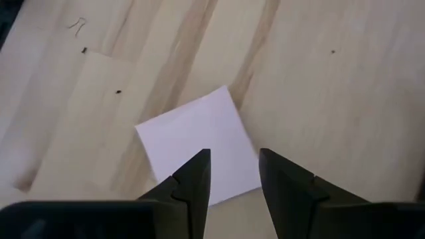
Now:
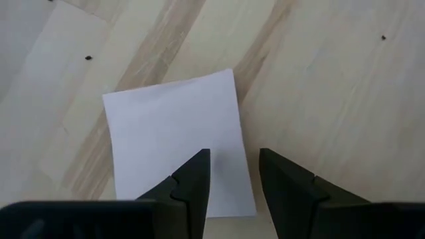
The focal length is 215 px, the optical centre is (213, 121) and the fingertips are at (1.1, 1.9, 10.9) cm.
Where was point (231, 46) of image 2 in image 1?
[225, 69]
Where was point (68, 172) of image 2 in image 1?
[112, 178]
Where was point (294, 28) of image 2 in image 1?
[270, 52]
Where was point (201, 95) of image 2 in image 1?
[208, 109]
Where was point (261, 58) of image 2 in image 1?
[249, 76]
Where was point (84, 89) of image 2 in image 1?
[116, 117]
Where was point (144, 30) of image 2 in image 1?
[160, 64]
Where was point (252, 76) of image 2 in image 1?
[244, 90]
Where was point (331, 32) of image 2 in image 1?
[296, 52]
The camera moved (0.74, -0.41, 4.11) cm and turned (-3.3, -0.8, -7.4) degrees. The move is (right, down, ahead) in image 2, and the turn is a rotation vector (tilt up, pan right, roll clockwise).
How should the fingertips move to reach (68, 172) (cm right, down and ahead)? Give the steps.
Match in image 1: (112, 178)
Lens distortion: small
Without the rotation = (112, 178) rotated by (3.3, 0.8, 7.4) degrees = (111, 152)
Disparity in x = 111 - 68 = 43 px
Pixels from centre = 111 - 213 = -102 px
Depth = (focal length * move right - pixels from centre * move ahead) / disparity = (215 * 0.74 - (-102) * 4.11) / 43 = (159.1 - (-419.22)) / 43 = 578.32 / 43 = 13.4 cm
Right of the camera = (x - centre x) * depth / focal length = (68 - 213) * 13.4 / 215 = -9.0 cm
Down from the camera = (y - centre y) * depth / focal length = (172 - 121) * 13.4 / 215 = 3.2 cm
Offset = (right, down, depth) - fingertips = (-9.0, 3.2, 13.4) - (1.1, 1.9, 10.9) = (-10.1, 1.3, 2.5) cm
Would closing now pinch that exact spot? no
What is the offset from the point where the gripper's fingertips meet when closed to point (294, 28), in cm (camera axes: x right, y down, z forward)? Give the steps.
Match in image 1: (270, 52)
Lens distortion: small
Without the rotation = (270, 52) rotated by (3.3, 0.8, 7.4) degrees = (284, 46)
Disparity in y = 46 - 28 = 18 px
Pixels from centre = 46 - 121 = -75 px
Depth = (focal length * move down - pixels from centre * move ahead) / disparity = (215 * (-0.41) - (-75) * 4.11) / 18 = (-88.15 - (-308.25)) / 18 = 220.1 / 18 = 12.2 cm
Right of the camera = (x - centre x) * depth / focal length = (294 - 213) * 12.2 / 215 = 4.6 cm
Down from the camera = (y - centre y) * depth / focal length = (28 - 121) * 12.2 / 215 = -5.3 cm
Offset = (right, down, depth) - fingertips = (4.6, -5.3, 12.2) - (1.1, 1.9, 10.9) = (3.5, -7.2, 1.3) cm
Would closing now pinch that exact spot? no
